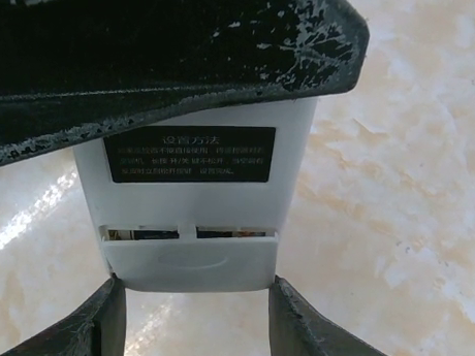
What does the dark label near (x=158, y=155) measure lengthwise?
3.5 centimeters
